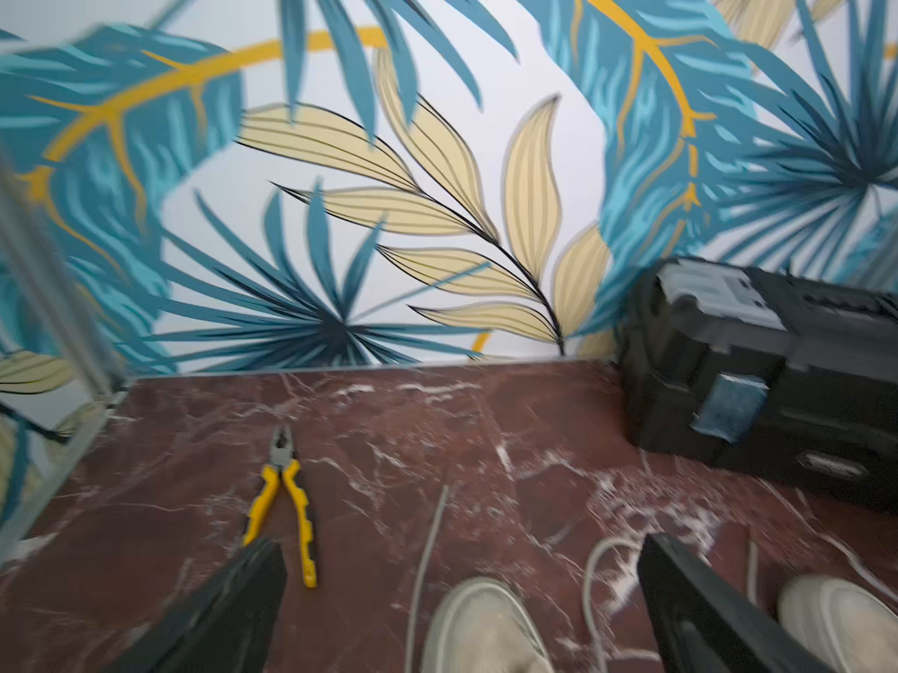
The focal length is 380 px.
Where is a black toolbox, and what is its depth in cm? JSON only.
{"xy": [827, 388], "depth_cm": 37.0}
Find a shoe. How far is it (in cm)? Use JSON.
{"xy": [482, 632], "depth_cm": 27.5}
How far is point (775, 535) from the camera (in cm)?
40.7
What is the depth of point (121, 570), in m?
0.329
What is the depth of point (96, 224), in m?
0.421
